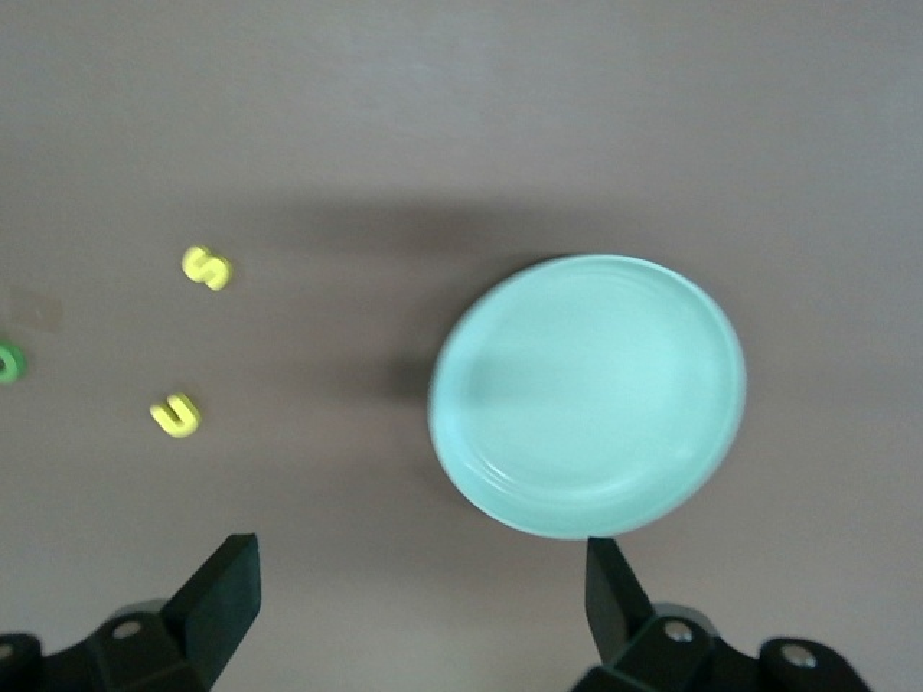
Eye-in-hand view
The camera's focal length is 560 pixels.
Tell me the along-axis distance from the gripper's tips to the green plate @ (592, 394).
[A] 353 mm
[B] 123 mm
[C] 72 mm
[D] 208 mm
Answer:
D
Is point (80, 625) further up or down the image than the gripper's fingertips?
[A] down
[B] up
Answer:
A
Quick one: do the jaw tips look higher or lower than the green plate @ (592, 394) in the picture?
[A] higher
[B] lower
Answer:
B
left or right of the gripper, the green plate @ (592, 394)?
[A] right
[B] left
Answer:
A
